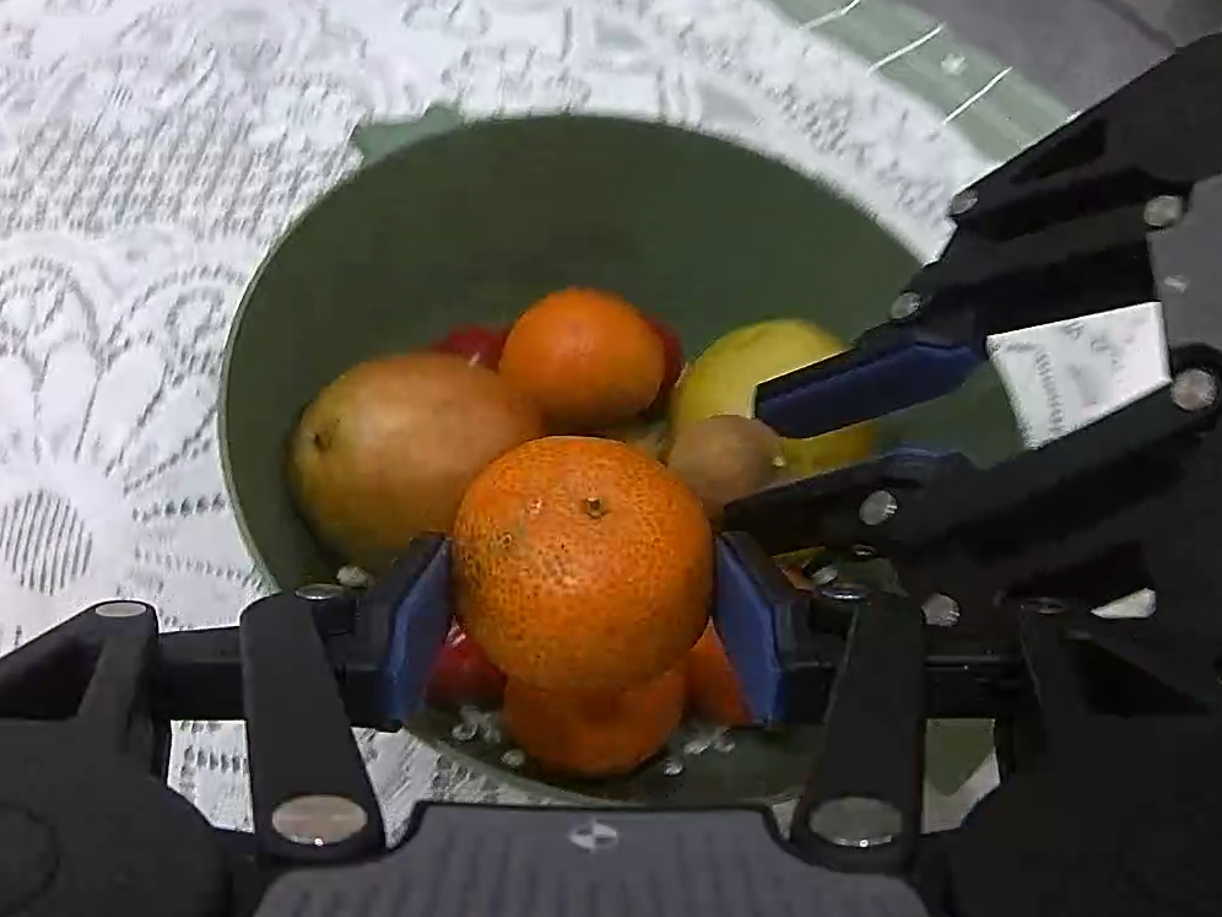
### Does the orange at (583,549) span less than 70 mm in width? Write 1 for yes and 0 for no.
1

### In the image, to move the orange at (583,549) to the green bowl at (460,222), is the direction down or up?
Up.

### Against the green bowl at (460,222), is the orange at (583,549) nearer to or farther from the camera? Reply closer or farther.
Closer.

